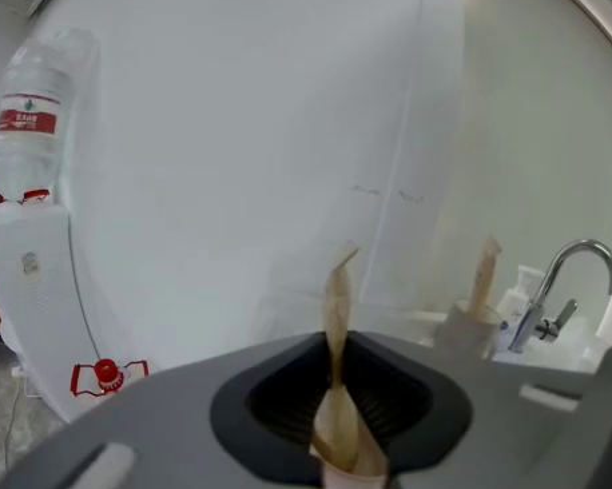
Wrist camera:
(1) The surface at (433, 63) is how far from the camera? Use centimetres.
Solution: 23.5 centimetres
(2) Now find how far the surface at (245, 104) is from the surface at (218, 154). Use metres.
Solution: 0.099 metres
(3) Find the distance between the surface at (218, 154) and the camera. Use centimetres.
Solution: 33.1 centimetres
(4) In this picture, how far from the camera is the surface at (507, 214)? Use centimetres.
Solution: 39.2 centimetres
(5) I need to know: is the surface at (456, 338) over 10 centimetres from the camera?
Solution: yes
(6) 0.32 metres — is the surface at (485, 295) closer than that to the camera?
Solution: yes
